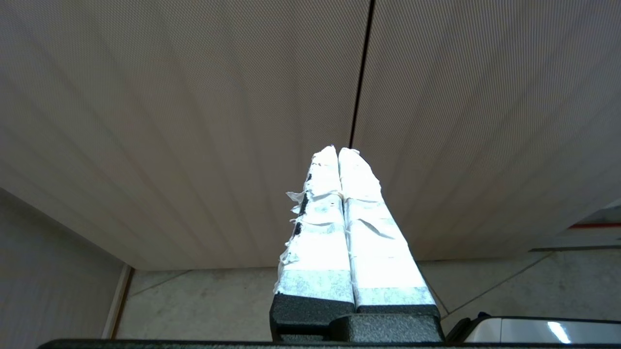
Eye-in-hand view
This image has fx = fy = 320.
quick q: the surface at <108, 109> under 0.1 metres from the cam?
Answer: nope
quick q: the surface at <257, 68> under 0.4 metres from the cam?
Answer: yep
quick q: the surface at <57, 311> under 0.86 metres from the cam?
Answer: yep
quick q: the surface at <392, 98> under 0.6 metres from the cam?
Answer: yep
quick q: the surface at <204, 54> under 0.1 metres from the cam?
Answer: nope
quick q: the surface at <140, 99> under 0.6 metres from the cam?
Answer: yep
